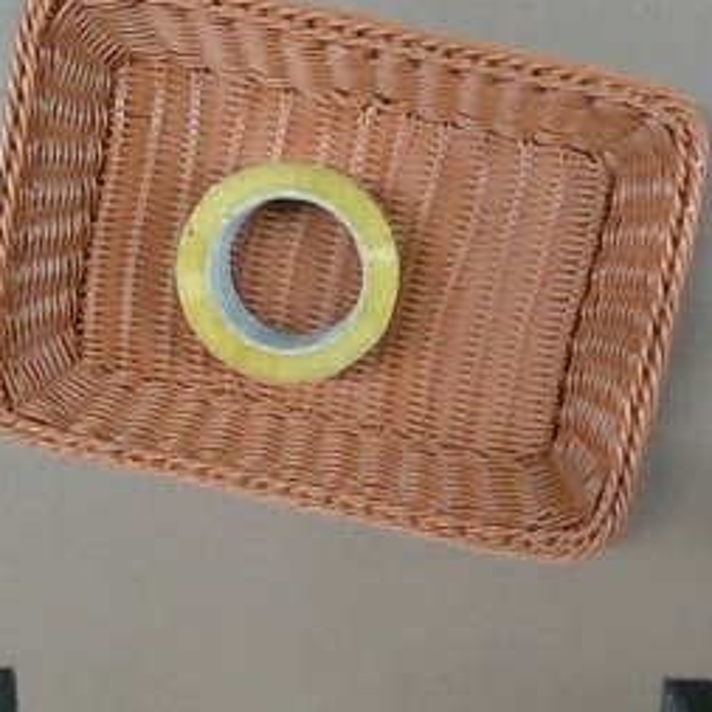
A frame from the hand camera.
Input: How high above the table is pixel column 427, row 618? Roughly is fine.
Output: 0 mm
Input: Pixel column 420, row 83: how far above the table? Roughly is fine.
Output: 32 mm
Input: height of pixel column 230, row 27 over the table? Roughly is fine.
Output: 42 mm
